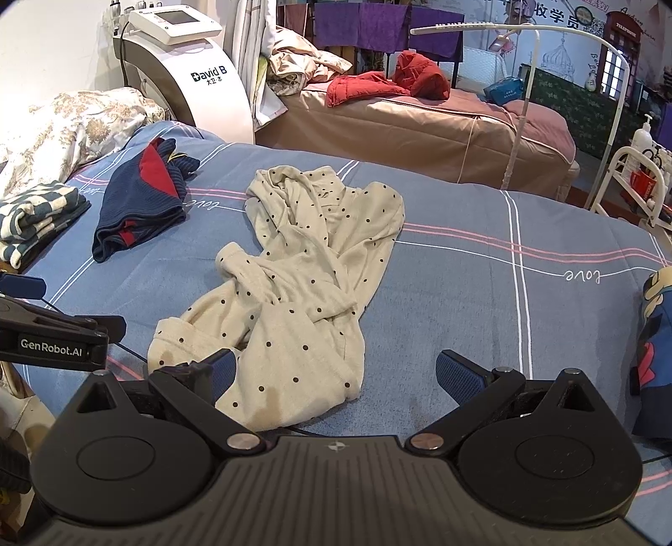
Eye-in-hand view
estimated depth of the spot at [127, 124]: 65.5 centimeters
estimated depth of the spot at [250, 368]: 22.8 centimeters
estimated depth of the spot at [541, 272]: 37.7 centimeters
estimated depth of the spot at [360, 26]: 153.0 centimeters
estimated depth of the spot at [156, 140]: 52.0 centimeters
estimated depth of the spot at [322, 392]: 22.6 centimeters
